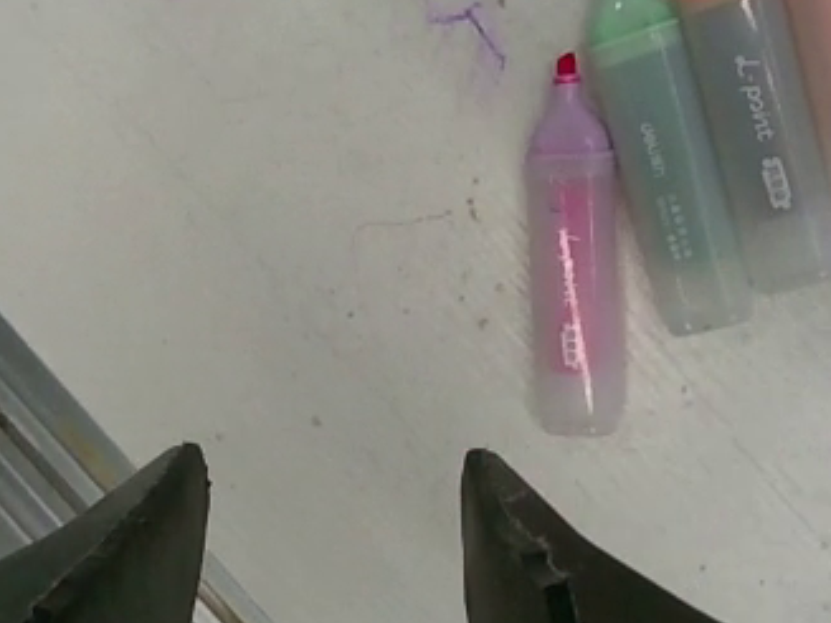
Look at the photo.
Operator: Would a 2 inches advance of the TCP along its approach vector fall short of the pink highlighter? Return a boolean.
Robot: True
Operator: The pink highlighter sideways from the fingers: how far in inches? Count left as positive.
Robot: -2.4
